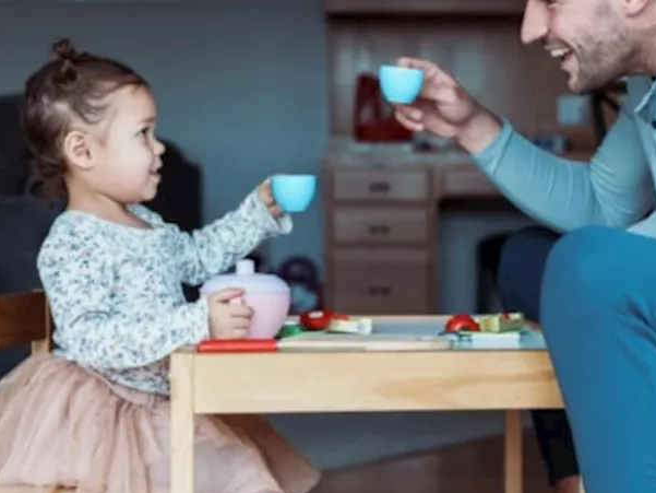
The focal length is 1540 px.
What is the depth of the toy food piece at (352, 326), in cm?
192.7
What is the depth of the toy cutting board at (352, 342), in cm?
172.6
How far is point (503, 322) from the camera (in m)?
1.915
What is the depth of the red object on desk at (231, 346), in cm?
167.3
